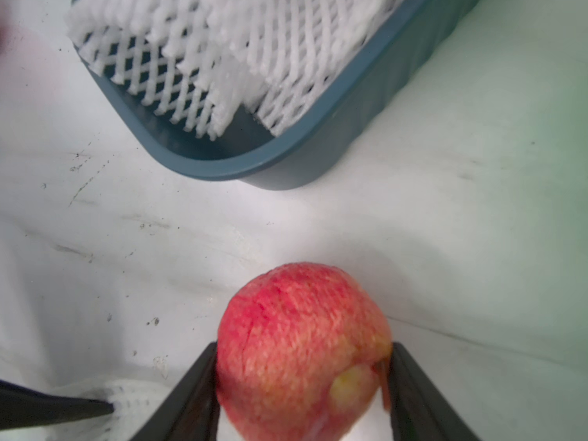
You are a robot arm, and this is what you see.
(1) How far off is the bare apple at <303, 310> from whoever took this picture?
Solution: Approximately 3.2 inches.
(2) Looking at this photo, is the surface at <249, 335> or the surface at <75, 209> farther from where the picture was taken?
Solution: Probably the surface at <75, 209>.
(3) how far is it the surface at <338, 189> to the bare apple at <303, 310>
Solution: Roughly 2.9 inches.
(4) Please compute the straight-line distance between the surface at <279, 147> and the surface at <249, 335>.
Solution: They're about 2.2 inches apart.
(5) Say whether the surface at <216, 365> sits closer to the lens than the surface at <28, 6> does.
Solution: Yes
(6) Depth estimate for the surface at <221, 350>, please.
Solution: Close to 3.4 inches.
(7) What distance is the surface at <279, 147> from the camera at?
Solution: Its depth is about 3.3 inches.
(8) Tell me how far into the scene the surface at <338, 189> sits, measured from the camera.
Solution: About 5.4 inches.
